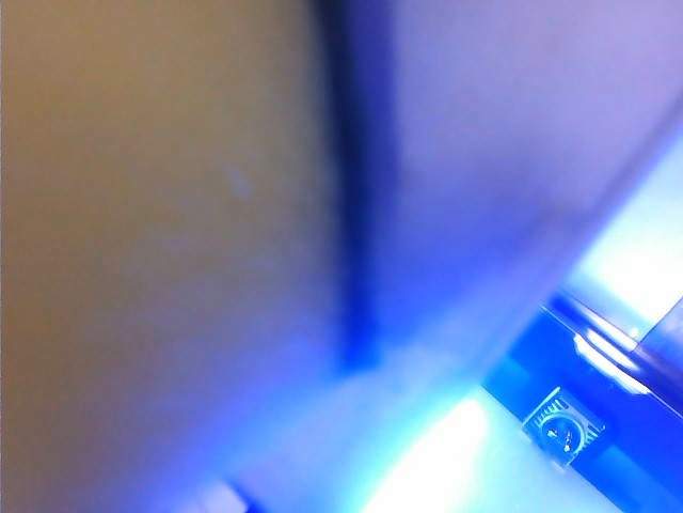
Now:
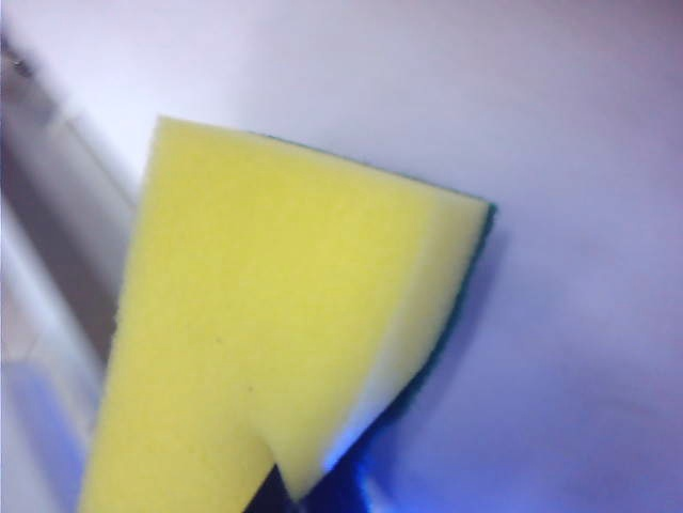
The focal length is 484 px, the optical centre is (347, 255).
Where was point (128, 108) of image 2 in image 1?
out of view
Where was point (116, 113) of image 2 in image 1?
out of view
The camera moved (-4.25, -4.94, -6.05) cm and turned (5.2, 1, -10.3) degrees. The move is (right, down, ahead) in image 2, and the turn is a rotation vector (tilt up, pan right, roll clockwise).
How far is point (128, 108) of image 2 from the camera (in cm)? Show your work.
In image 1: out of view, so can't triangulate
Depth ≈ 17.6 cm
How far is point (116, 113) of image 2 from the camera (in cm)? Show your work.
In image 1: out of view, so can't triangulate
Depth ≈ 17.9 cm
